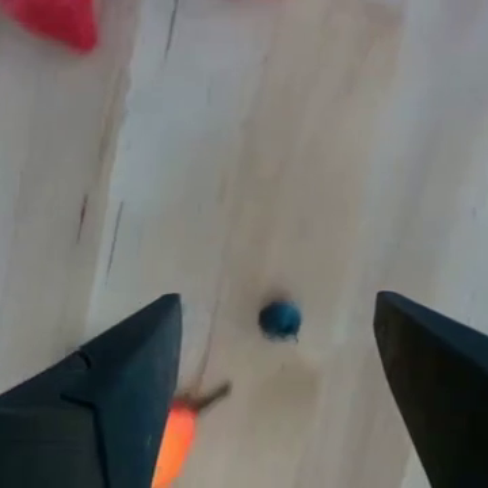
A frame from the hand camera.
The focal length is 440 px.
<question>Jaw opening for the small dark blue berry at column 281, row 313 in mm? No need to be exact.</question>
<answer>Roughly 16 millimeters.</answer>
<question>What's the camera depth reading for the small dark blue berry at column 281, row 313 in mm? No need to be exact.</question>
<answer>Roughly 164 millimeters.</answer>
